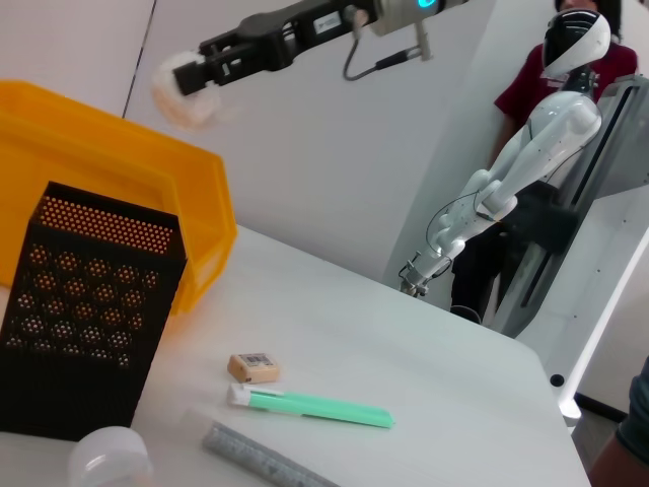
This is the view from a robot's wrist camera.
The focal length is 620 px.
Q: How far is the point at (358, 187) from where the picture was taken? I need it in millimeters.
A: In camera coordinates, the point at (358, 187) has a depth of 800 millimeters.
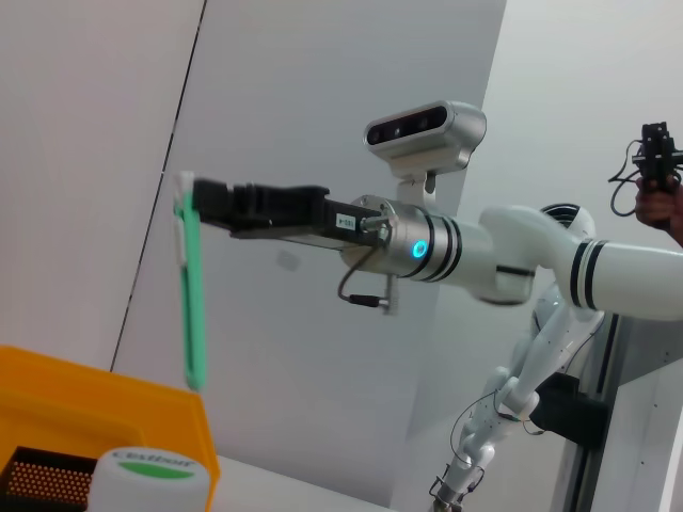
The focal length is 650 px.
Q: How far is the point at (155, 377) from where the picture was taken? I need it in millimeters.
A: In camera coordinates, the point at (155, 377) has a depth of 849 millimeters.
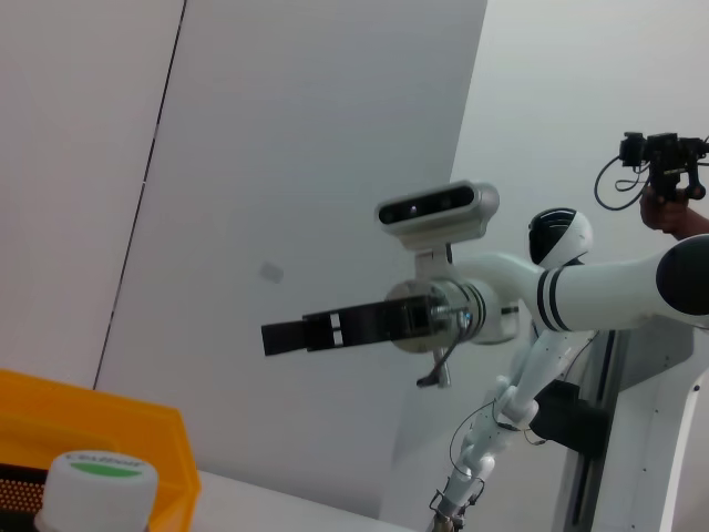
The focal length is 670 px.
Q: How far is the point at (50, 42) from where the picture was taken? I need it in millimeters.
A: In camera coordinates, the point at (50, 42) has a depth of 640 millimeters.
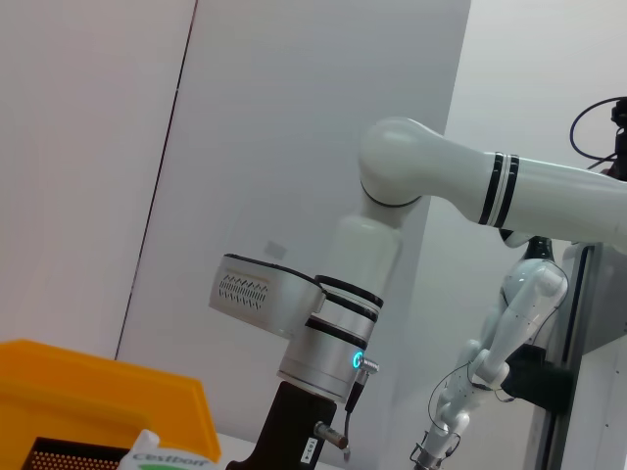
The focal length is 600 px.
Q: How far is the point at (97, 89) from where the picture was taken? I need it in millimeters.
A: In camera coordinates, the point at (97, 89) has a depth of 670 millimeters.
